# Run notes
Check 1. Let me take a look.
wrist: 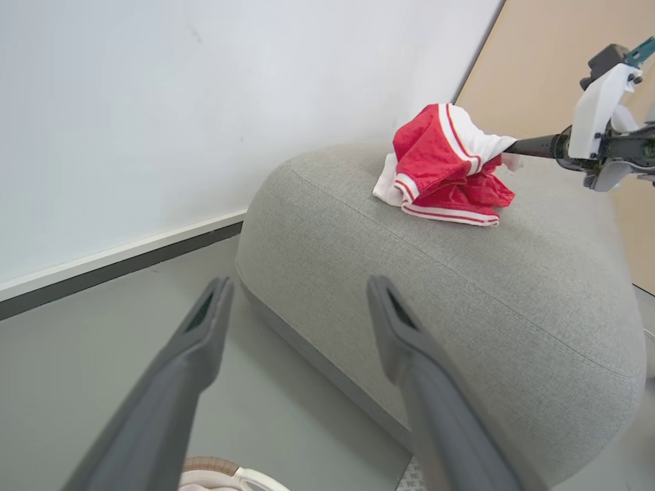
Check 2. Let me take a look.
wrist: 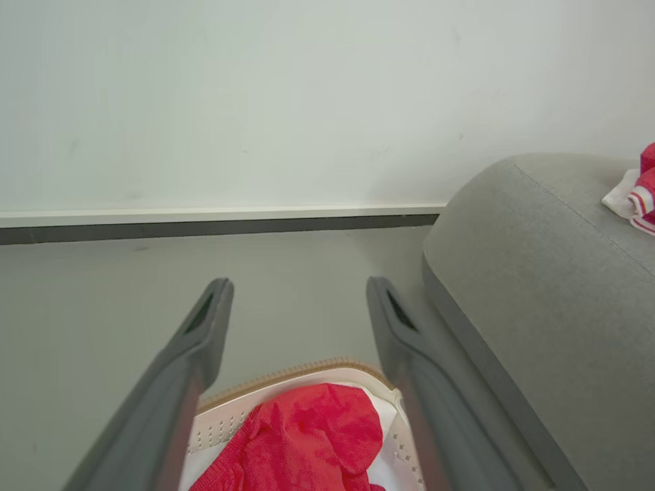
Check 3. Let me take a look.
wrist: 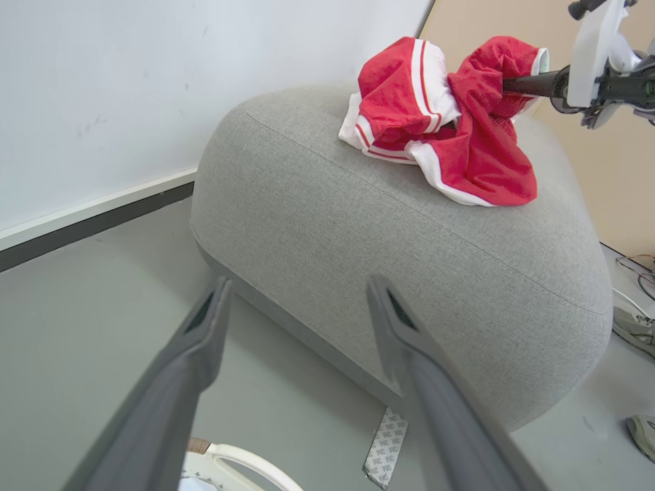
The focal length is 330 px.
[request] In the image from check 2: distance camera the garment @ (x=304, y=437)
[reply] 0.329 m.
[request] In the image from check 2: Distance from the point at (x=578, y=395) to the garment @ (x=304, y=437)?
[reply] 0.346 m.
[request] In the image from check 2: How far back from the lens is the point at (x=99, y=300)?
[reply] 0.515 m.
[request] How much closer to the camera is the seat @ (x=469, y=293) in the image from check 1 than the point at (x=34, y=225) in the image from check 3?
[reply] 0.069 m.
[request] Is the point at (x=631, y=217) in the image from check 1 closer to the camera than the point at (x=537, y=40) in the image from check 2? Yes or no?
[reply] No.
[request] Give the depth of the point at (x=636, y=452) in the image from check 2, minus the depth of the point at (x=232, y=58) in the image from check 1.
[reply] -0.208 m.
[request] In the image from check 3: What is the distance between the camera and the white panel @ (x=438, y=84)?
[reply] 0.394 m.
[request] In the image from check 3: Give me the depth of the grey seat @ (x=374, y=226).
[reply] 0.384 m.
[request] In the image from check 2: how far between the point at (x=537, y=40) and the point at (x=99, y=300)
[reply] 0.938 m.
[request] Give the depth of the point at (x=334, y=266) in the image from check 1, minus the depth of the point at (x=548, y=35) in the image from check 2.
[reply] -0.227 m.
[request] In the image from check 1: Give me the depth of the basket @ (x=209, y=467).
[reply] 0.295 m.
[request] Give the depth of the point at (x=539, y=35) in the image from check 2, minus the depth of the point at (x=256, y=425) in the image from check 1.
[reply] 0.182 m.
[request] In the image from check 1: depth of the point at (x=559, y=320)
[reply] 0.374 m.
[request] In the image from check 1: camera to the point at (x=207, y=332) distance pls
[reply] 0.080 m.
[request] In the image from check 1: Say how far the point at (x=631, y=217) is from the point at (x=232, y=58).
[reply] 1.544 m.
